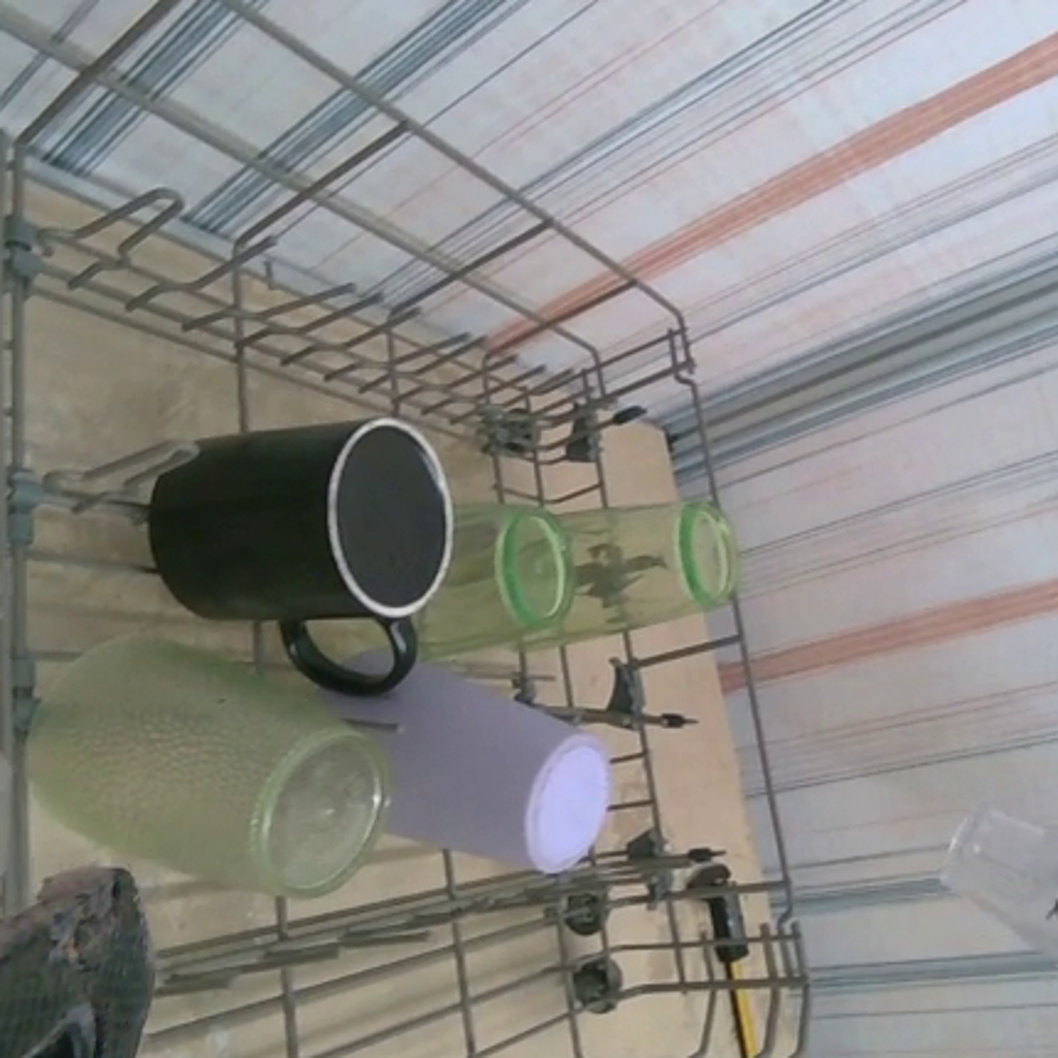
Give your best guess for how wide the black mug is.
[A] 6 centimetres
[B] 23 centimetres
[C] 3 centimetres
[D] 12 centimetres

[D]

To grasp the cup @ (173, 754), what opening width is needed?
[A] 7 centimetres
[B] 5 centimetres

[A]

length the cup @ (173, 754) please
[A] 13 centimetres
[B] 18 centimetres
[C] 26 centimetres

[A]

